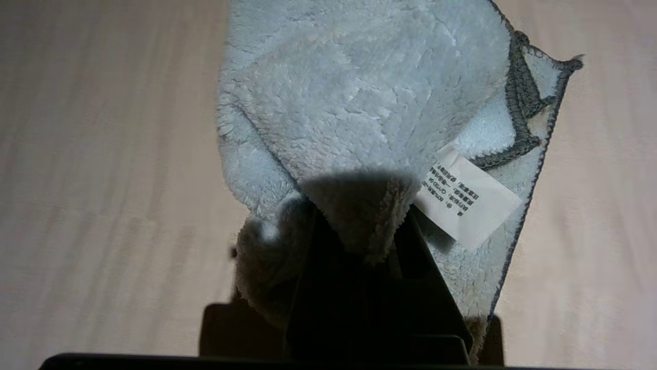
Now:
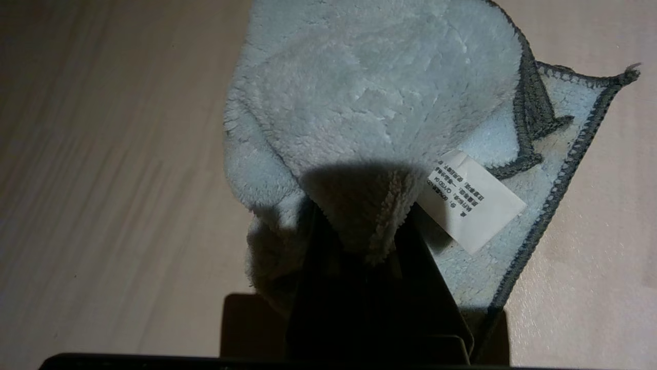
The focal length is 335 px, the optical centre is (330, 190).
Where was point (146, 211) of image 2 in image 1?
out of view
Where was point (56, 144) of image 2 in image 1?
out of view
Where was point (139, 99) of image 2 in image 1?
out of view
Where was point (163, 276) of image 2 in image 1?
out of view
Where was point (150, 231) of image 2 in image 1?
out of view
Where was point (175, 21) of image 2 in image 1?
out of view
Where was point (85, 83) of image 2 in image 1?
out of view
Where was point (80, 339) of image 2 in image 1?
out of view
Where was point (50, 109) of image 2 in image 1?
out of view
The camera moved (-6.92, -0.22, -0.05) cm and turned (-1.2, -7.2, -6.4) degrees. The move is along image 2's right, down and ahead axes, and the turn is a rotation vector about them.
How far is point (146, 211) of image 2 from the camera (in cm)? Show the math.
In image 1: out of view, so can't triangulate
Estimated depth ≈ 15.7 cm
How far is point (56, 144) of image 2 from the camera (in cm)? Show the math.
In image 1: out of view, so can't triangulate
Estimated depth ≈ 17.2 cm
